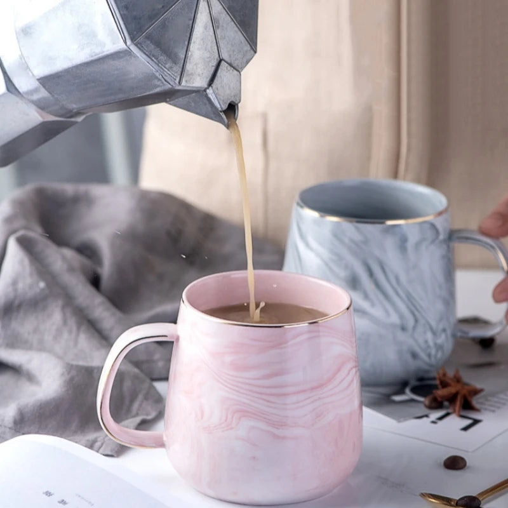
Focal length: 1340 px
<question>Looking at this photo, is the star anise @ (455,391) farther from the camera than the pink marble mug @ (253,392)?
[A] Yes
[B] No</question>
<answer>[A]</answer>
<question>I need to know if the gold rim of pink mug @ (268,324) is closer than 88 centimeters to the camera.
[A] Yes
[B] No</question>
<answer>[A]</answer>
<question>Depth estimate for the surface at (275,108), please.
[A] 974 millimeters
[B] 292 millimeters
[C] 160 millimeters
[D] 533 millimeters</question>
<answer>[A]</answer>
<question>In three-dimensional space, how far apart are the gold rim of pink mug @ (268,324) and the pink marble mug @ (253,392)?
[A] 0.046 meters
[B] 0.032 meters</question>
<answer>[B]</answer>
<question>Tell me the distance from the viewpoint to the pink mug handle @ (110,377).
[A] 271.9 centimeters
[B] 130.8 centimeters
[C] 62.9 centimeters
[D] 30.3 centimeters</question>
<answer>[C]</answer>
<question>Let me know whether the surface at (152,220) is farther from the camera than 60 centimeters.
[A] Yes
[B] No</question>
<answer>[A]</answer>
